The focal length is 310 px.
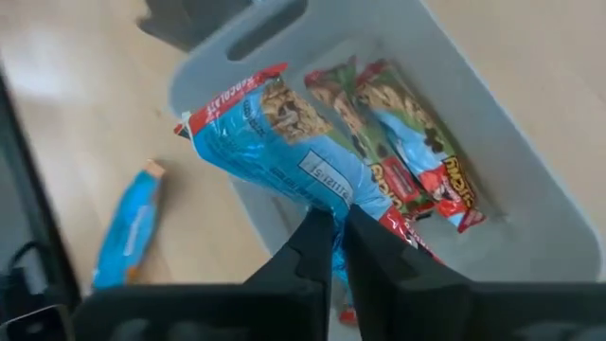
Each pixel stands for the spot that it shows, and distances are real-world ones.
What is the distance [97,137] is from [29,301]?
0.144 metres

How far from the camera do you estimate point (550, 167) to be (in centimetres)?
19.5

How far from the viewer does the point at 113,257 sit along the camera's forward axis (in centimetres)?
23.6

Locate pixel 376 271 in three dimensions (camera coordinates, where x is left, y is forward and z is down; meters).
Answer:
(-0.016, 0.069, 0.023)

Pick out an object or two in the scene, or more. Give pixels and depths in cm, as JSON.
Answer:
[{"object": "pale tray", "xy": [530, 218], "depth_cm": 19.4}, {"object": "blue granola bar", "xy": [283, 142], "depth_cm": 9.1}]

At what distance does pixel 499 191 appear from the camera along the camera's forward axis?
0.191 meters

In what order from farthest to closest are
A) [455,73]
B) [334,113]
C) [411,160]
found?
[334,113]
[411,160]
[455,73]

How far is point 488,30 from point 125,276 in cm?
32.3

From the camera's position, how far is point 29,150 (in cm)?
29.9

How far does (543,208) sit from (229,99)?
0.671ft

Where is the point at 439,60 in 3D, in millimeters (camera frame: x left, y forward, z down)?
(-71, 160, -58)

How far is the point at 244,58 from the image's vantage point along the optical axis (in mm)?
191

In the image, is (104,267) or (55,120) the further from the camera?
(55,120)

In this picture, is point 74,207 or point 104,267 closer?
point 104,267

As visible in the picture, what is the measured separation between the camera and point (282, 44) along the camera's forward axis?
7.76 inches

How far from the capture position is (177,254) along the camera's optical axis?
251 mm

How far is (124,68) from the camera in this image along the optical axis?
277mm

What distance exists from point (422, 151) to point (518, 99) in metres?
0.080
